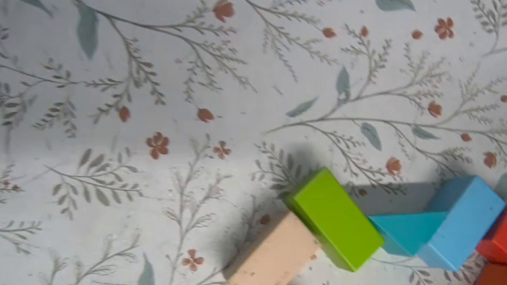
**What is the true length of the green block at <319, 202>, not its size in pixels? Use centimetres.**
About 6.1 cm

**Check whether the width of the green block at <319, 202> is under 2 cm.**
No

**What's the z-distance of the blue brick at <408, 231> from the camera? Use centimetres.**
About 23.3 cm

